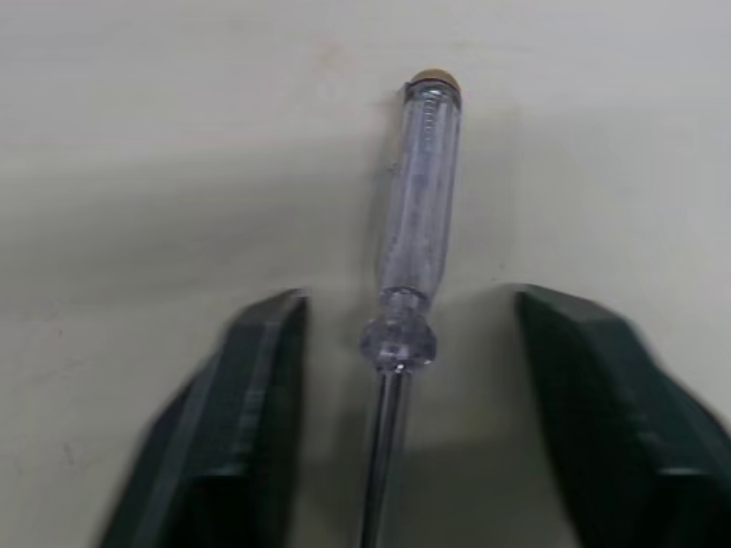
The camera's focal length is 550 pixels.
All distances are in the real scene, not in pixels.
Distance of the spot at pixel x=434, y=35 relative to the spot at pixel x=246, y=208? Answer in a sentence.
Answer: They're about 2.6 in apart.
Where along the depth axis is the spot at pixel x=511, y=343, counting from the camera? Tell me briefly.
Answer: Depth: 3.9 in.
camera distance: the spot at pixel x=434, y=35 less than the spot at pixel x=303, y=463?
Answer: No.
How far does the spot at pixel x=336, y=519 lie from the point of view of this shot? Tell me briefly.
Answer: About 3.3 in.
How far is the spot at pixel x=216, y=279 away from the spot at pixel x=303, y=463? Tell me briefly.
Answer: Roughly 1.5 in in a straight line.
